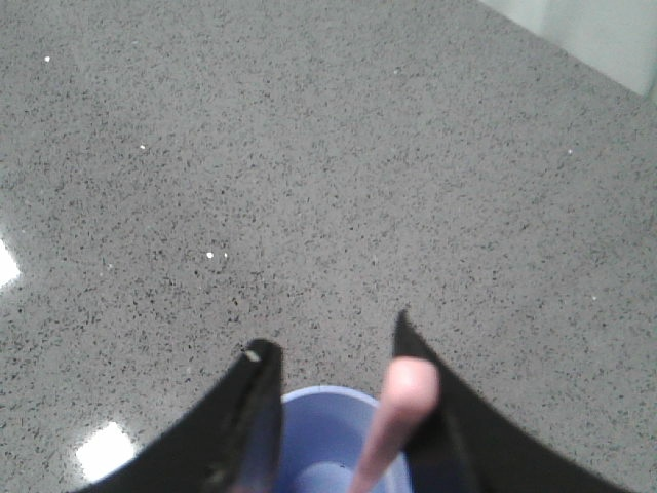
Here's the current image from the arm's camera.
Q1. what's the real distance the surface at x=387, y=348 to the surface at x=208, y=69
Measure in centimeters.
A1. 30.2

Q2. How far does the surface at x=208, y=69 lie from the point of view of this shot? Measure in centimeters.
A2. 46.5

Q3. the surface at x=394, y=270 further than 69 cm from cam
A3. no

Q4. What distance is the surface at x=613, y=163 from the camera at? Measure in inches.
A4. 16.1

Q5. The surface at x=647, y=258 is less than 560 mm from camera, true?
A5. yes

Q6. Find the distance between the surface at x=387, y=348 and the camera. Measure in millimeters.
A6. 326

